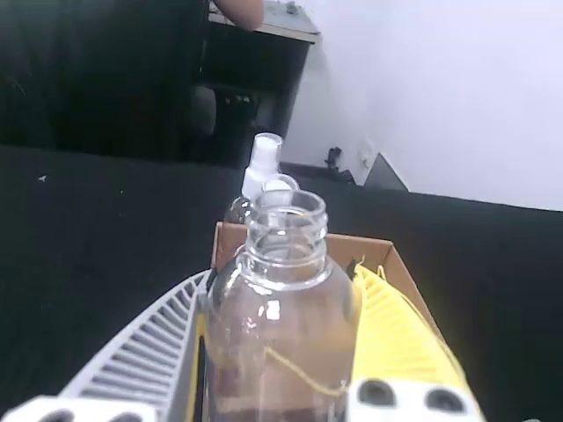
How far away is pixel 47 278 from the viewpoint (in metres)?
0.313

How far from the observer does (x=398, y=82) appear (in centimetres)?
125.7

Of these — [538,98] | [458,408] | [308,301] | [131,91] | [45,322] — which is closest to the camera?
[458,408]

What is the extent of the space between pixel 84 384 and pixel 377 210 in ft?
1.539

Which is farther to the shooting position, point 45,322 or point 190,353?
point 45,322

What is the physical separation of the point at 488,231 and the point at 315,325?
19.85 inches

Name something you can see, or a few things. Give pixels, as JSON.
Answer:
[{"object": "upright clear bottle", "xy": [279, 311]}]

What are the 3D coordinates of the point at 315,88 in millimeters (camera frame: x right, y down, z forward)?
(168, -452, 1530)

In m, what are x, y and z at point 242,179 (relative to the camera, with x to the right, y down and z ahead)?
(-0.036, -0.033, 0.498)

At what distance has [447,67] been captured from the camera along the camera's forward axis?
105.4 centimetres

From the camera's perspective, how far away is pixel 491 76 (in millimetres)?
925

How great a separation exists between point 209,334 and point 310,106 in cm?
150.6

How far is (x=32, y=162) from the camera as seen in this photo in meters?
0.436

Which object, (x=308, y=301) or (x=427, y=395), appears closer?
(x=427, y=395)

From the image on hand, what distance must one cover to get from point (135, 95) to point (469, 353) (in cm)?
52.3

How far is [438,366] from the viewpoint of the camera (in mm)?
86

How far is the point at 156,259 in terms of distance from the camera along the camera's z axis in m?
0.353

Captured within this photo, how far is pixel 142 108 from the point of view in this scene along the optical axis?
59.7cm
